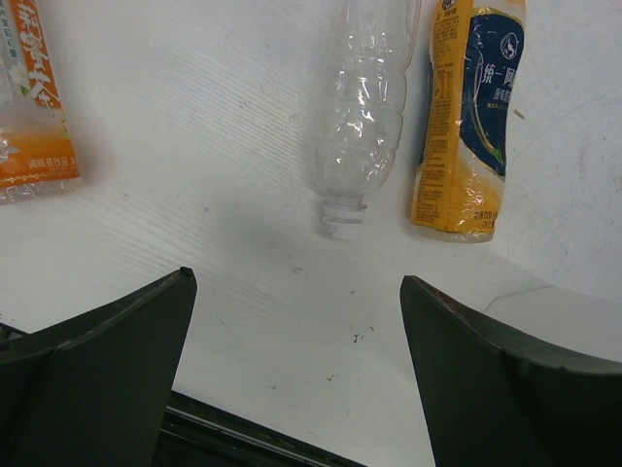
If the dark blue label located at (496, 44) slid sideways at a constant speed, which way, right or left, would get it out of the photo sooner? right
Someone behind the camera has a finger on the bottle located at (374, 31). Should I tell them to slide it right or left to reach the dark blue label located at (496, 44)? right
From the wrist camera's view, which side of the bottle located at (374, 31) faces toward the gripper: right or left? left
